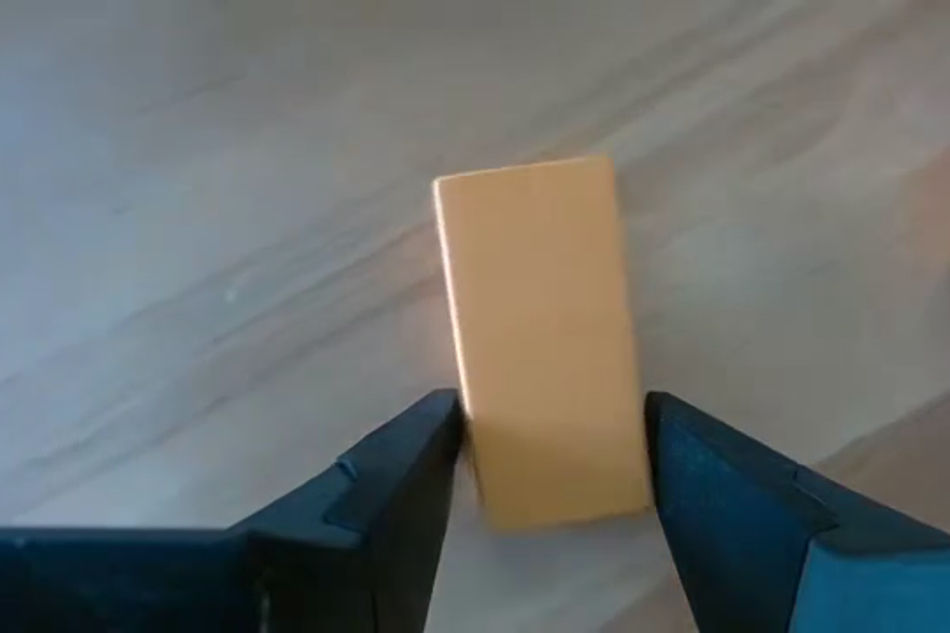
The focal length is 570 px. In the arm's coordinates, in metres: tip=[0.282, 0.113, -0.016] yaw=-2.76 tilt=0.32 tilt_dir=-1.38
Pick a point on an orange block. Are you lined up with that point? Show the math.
Orange block: at (540, 334)
Where the gripper would land: (558, 420)
Error right in the image ~ -0.005 m
Error up in the image ~ 0.017 m
Image right, in the arm's axes = (cos(yaw), sin(yaw)) = (cos(-2.76), sin(-2.76)) = (-0.928, -0.372)
Image up, in the arm's axes = (-sin(yaw), cos(yaw)) = (0.372, -0.928)
Move = error right * image right + error up * image up = -0.005 * (-0.928, -0.372) + 0.017 * (0.372, -0.928) = (0.011, -0.014) m
Target = tip + move = (0.282, 0.113) + (0.011, -0.014) = (0.293, 0.099) m
Length of the move = sqrt(0.011**2 + (-0.014)**2) = 0.018 m
Lined up (within 0.02 m)? 0.018 < 0.02, so yes
